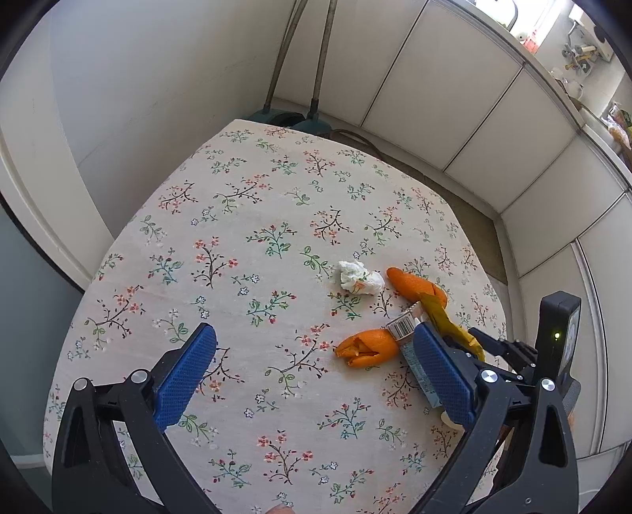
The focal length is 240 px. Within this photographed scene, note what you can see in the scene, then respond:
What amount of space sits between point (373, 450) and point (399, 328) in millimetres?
138

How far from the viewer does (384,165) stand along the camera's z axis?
0.410m

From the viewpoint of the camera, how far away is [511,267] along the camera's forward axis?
825 millimetres

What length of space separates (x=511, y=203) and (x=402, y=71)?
0.798 metres

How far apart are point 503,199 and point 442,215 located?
2.703 ft

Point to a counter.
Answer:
[561,91]

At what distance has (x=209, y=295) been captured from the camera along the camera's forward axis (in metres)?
0.227

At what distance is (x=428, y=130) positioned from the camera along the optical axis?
2.547 ft

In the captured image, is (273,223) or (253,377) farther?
(273,223)

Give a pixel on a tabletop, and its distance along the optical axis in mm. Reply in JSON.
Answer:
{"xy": [245, 221], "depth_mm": 279}

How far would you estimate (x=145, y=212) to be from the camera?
0.244 metres

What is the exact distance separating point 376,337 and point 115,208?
477mm

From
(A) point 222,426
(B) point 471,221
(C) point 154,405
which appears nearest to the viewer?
(C) point 154,405

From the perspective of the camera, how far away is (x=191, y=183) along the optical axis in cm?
28.5

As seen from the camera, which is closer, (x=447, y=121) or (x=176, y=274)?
(x=176, y=274)

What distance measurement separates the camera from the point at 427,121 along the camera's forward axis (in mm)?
745

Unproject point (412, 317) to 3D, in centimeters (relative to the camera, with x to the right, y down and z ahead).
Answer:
(9.8, 6.0, 22.8)

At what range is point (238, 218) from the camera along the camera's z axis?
0.279m

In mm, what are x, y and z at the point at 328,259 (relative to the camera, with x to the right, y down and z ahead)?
(15, 1, 289)
